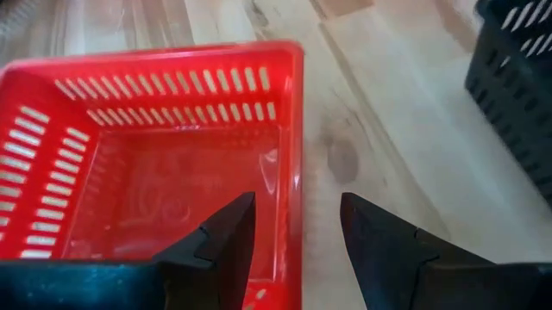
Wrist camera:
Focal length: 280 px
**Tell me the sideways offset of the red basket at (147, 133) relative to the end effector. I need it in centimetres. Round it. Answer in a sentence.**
The side offset from the fingertips to the red basket at (147, 133) works out to 10 cm left.

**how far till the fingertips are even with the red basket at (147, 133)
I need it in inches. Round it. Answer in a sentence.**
Looking down the gripper's axis, the fingertips are behind the red basket at (147, 133) by 3 in.

